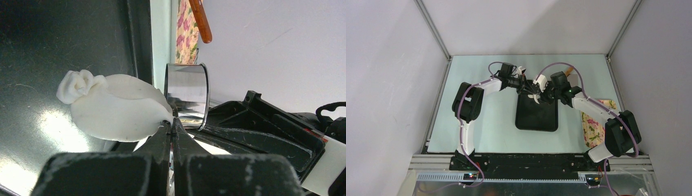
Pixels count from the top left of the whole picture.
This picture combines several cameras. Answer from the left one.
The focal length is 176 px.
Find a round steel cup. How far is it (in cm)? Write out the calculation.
Pixel: (188, 92)
Edges: (186, 128), (187, 65)
Size in the image = sqrt((187 - 186)^2 + (128 - 65)^2) = 63 px
True size ≈ 6.1 cm
Depth = focal length * true size / size in the image = 176 * 6.1 / 63 = 17.0 cm
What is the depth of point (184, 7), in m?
0.423
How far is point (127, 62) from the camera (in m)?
0.265
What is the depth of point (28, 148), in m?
0.151
